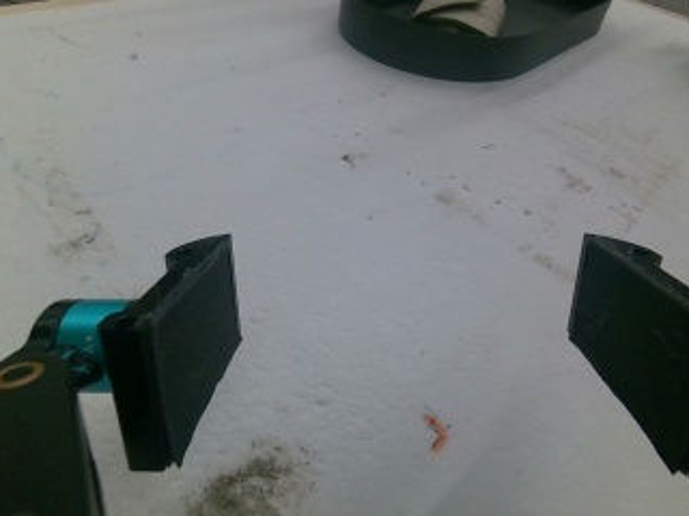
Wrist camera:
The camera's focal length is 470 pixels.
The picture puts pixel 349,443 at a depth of 0.129 metres.
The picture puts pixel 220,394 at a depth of 0.136 metres.
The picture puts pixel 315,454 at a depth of 0.126 metres.
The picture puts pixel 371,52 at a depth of 0.314 metres.
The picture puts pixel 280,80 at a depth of 0.281 metres.
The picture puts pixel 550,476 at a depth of 0.127 metres.
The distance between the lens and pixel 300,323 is 0.156 metres.
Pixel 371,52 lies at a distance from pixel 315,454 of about 0.269 metres.
